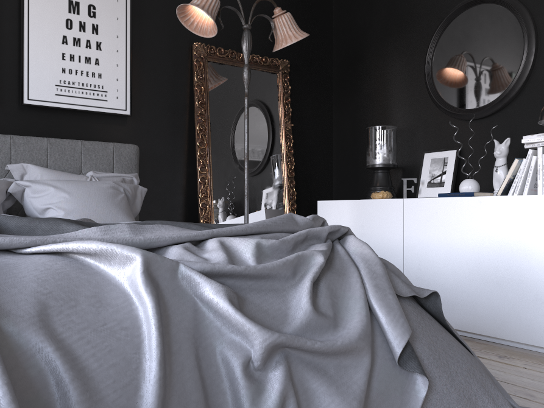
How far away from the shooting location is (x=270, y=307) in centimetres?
156

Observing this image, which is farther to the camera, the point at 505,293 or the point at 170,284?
the point at 505,293

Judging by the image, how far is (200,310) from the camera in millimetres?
1457

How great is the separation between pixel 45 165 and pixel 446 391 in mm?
2965

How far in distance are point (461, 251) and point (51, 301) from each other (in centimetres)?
275

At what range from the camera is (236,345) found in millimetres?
1425

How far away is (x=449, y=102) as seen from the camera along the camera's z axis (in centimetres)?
424

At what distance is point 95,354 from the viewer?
122cm

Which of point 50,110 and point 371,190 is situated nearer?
point 50,110

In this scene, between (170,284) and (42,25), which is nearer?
(170,284)

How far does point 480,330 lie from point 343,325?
2027 mm

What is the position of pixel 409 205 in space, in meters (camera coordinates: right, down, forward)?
(0.95, 0.01, 3.75)

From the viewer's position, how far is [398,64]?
471 centimetres

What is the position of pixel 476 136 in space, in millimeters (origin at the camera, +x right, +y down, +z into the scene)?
(1530, -503, 4081)

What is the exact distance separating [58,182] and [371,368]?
7.86 ft

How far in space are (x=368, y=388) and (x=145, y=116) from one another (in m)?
3.19

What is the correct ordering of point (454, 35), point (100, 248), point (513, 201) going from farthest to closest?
point (454, 35) → point (513, 201) → point (100, 248)

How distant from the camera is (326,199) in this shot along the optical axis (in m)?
5.32

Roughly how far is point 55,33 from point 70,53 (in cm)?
16

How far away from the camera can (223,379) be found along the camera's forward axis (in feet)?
4.58

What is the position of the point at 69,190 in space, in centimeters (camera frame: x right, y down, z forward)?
(-122, -8, 322)

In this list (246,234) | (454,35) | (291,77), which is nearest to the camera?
(246,234)

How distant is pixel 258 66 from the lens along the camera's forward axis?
15.7ft
